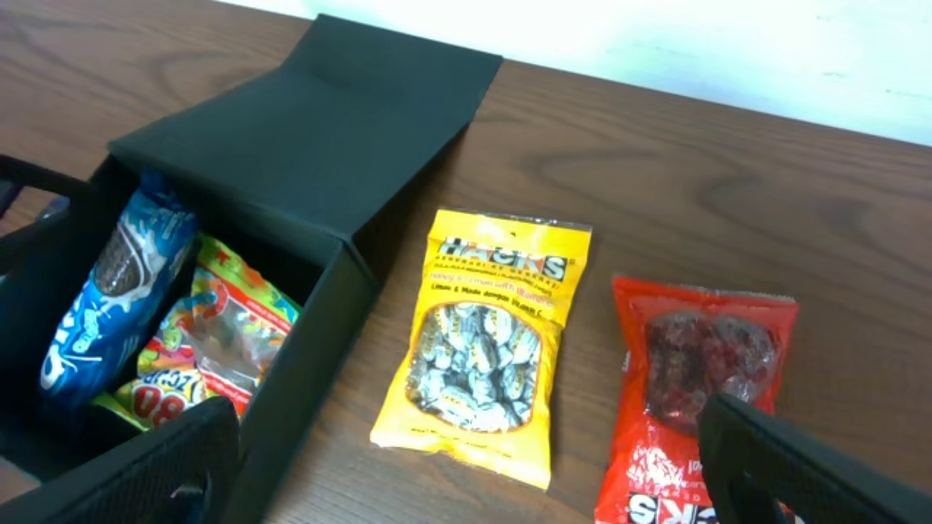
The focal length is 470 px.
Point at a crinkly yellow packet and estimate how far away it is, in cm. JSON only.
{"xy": [463, 409], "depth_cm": 28.6}
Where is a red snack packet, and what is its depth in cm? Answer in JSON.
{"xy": [707, 335], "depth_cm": 28.1}
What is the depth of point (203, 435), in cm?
8.2
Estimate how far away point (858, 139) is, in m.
0.365
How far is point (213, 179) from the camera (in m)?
0.307
